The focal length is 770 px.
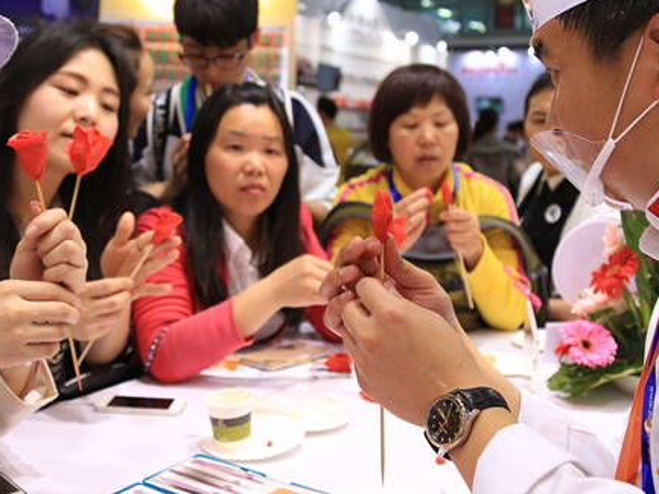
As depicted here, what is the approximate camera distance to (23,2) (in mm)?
5040

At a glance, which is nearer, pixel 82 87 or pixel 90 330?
pixel 90 330

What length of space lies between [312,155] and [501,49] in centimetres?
1276

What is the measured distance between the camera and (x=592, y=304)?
224cm

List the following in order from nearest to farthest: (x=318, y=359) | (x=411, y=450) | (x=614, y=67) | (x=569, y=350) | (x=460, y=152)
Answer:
(x=614, y=67) < (x=411, y=450) < (x=569, y=350) < (x=318, y=359) < (x=460, y=152)

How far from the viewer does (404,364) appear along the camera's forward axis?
1187 mm

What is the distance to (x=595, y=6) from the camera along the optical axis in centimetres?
112

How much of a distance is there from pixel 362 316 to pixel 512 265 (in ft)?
6.92

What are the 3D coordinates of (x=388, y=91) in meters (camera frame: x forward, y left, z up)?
(3.39, -0.26, 0.69)

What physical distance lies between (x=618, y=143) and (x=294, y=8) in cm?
771

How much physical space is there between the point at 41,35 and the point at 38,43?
1.6 inches

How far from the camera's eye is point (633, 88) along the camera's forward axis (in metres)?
1.08

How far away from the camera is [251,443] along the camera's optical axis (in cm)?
180

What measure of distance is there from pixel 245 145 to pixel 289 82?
20.6 feet

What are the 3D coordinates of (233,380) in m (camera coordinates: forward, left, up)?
(2.41, 0.30, -0.41)

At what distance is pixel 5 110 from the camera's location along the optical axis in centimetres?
235

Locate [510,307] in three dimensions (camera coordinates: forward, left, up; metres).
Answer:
(3.01, -0.68, -0.23)

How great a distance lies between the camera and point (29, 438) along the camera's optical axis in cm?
187

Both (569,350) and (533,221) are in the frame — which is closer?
(569,350)

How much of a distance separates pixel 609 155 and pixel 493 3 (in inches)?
613

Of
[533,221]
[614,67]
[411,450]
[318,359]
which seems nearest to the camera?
[614,67]

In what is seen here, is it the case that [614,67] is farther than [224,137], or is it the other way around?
[224,137]

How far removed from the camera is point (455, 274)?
3018 millimetres
